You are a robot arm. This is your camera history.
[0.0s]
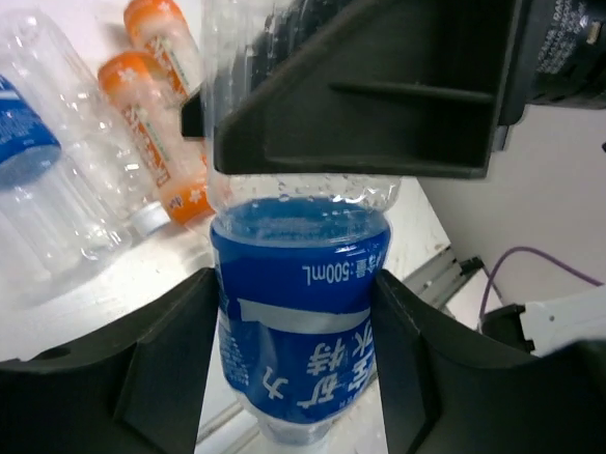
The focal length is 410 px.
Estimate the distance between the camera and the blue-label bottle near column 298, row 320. From the viewpoint of this photo, the blue-label bottle near column 298, row 320 is 130 millimetres away.
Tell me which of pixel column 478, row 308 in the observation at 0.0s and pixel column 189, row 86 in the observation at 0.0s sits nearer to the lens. Of the two, pixel column 478, row 308 in the observation at 0.0s and pixel column 189, row 86 in the observation at 0.0s, the one nearest the camera is pixel column 189, row 86 in the observation at 0.0s.
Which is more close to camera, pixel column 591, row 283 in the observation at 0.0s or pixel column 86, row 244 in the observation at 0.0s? In the comparison between pixel column 591, row 283 in the observation at 0.0s and pixel column 86, row 244 in the observation at 0.0s, the closer to the camera is pixel column 86, row 244 in the observation at 0.0s.
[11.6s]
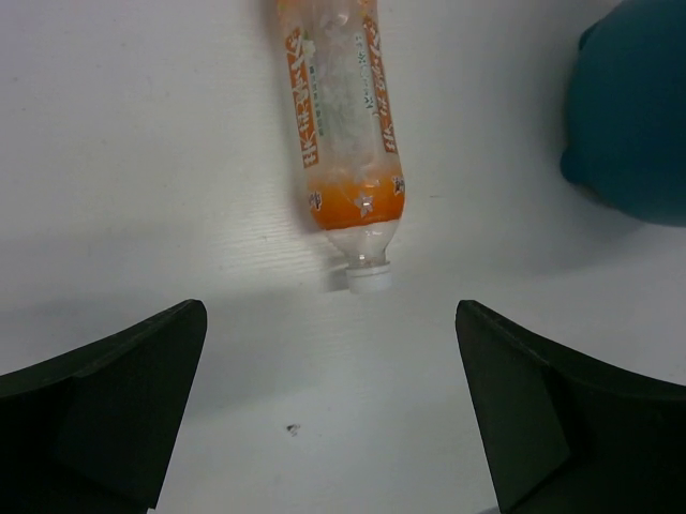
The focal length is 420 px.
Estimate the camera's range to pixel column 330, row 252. From where the picture was taken, pixel column 330, row 252 is about 302 millimetres away.
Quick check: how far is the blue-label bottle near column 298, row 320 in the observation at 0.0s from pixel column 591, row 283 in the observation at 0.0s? From the blue-label bottle near column 298, row 320 in the observation at 0.0s to pixel column 591, row 283 in the observation at 0.0s it is 800 millimetres.
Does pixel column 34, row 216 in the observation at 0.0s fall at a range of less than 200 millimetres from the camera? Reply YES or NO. NO
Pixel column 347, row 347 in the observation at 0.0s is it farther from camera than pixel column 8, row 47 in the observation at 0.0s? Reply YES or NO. NO
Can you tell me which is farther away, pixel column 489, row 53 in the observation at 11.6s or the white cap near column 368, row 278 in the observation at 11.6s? Of pixel column 489, row 53 in the observation at 11.6s and the white cap near column 368, row 278 in the observation at 11.6s, the one sitting further away is pixel column 489, row 53 in the observation at 11.6s.
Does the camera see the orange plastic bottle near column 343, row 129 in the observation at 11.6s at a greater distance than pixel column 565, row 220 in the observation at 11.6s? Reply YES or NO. NO
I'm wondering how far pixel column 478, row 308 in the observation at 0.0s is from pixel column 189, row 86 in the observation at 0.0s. A straight line from pixel column 189, row 86 in the observation at 0.0s to pixel column 478, row 308 in the observation at 0.0s would be 652 millimetres long.
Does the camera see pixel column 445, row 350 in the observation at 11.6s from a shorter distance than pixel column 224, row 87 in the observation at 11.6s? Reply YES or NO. NO
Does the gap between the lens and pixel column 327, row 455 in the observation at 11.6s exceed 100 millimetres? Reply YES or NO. YES
